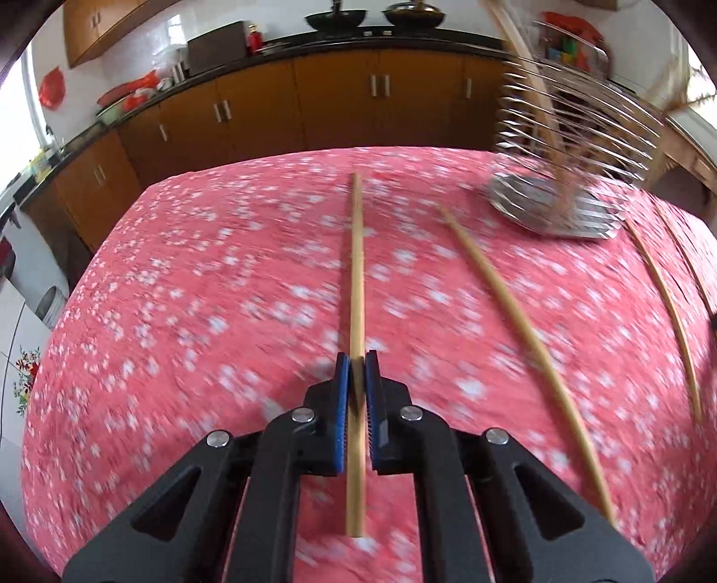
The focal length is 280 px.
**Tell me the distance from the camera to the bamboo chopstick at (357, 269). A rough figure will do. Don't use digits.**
One hundred sixty-four millimetres.

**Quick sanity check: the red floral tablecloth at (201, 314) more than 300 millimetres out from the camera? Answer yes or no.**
No.

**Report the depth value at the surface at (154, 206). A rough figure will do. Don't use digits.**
Two hundred forty-seven millimetres.

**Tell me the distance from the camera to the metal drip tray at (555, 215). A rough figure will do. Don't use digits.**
One hundred sixty-seven millimetres.

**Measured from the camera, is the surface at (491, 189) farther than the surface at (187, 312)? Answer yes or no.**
Yes.

